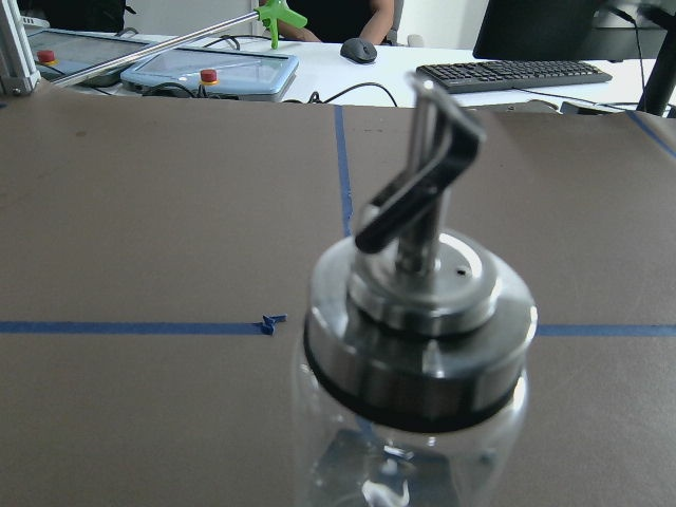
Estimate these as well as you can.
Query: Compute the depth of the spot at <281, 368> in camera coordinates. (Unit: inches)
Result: 11.7 inches
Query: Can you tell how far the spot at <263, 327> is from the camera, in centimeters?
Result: 32.0 centimeters
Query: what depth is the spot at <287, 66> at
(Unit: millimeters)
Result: 972 millimeters
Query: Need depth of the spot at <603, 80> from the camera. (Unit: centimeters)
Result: 111.4 centimeters
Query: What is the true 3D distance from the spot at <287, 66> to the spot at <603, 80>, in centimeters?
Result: 72.1 centimeters
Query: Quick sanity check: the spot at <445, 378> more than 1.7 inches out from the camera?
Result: yes
